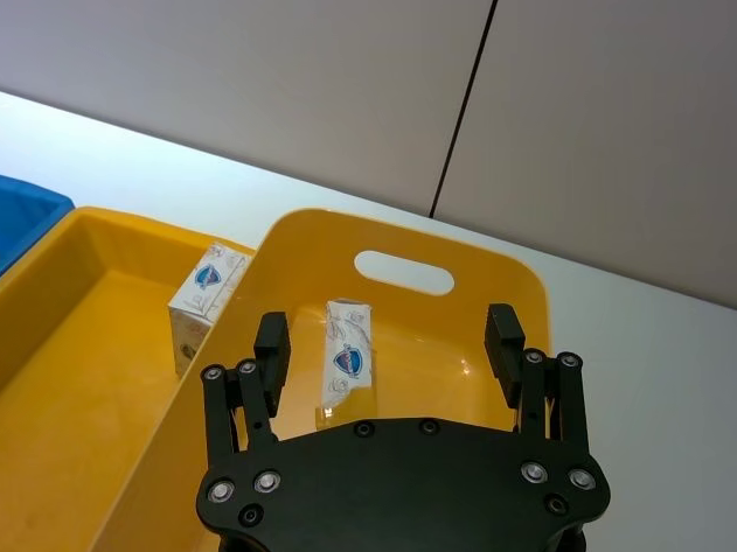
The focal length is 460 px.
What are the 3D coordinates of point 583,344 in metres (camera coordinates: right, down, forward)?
(0.201, 0.064, 0.426)

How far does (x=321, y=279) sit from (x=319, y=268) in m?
0.012

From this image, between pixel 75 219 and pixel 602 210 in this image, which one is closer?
pixel 75 219

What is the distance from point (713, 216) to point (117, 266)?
55.2cm

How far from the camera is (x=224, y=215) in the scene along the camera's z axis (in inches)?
19.96

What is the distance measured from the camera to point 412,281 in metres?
0.477

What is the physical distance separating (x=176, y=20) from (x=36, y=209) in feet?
0.811

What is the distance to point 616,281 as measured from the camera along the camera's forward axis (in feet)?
1.607

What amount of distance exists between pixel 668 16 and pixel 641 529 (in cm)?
37.7

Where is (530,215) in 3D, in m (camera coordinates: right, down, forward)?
(0.178, -0.067, 0.502)

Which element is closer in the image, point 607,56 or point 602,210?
point 607,56

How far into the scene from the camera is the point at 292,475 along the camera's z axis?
0.108 metres

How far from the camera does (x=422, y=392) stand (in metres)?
0.374

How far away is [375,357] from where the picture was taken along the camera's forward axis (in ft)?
1.276

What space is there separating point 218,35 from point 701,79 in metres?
0.444

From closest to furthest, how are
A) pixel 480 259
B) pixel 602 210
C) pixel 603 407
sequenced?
pixel 480 259
pixel 603 407
pixel 602 210

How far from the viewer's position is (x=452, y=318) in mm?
379

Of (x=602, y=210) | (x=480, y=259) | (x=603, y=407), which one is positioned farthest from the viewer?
(x=602, y=210)

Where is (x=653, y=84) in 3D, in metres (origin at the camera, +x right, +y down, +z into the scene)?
(0.234, -0.157, 0.372)

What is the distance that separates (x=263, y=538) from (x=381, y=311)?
0.303m

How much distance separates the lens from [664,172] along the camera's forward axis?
418 millimetres

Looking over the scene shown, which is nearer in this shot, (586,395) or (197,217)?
(586,395)

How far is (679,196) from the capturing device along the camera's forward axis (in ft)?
1.407
